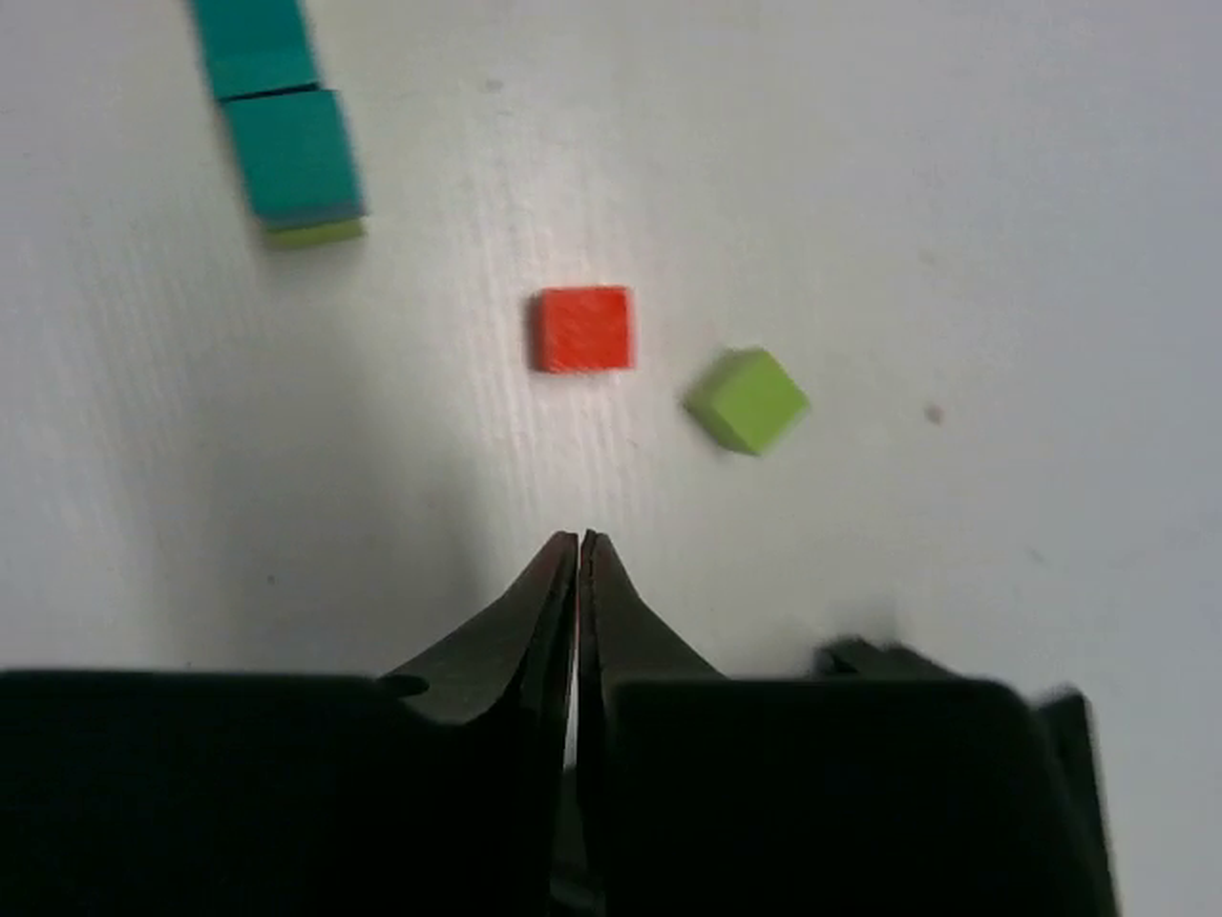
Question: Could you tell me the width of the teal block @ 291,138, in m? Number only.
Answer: 0.024

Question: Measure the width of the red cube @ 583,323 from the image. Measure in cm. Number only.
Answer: 2.7

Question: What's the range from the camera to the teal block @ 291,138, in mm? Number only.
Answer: 167

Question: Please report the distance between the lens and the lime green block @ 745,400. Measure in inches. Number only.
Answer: 8.9

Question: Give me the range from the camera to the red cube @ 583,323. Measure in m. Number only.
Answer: 0.211

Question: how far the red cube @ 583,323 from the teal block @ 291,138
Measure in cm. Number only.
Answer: 8.5

